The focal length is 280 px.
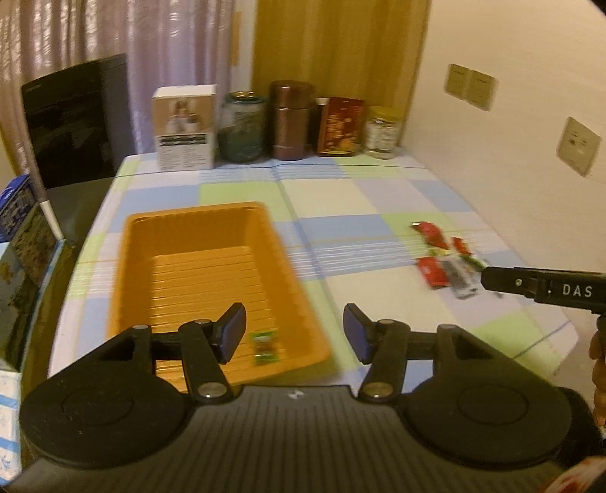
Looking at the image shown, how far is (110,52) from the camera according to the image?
1.020 metres

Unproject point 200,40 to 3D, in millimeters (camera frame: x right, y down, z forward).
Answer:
(-487, -1023, 1131)

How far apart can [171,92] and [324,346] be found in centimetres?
57.3

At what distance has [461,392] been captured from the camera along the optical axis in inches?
2.06

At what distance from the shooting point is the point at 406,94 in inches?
30.42

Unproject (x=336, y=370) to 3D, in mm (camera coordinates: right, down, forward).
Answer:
(48, 152, 302)

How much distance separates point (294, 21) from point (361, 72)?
0.803 ft

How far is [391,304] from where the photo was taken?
383 mm

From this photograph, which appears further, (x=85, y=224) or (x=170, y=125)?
(x=85, y=224)

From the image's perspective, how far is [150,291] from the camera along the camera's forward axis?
349mm

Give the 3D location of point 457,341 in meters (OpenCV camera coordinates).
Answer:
(0.056, 0.035, 0.081)

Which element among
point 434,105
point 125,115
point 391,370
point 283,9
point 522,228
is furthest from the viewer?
point 125,115

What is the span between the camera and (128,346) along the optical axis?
0.080 meters

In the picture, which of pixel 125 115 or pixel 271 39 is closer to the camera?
pixel 271 39

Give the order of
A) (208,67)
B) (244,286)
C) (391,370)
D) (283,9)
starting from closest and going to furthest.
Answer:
(391,370) < (244,286) < (283,9) < (208,67)

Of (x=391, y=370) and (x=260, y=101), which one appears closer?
(x=391, y=370)

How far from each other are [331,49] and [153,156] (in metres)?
0.554

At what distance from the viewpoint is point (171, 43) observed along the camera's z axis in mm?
1111

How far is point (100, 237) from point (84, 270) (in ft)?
0.262

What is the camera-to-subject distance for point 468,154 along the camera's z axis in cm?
61.6

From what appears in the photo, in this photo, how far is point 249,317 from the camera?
347mm

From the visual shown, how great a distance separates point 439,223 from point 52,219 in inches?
46.58

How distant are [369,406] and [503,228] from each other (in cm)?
68.5
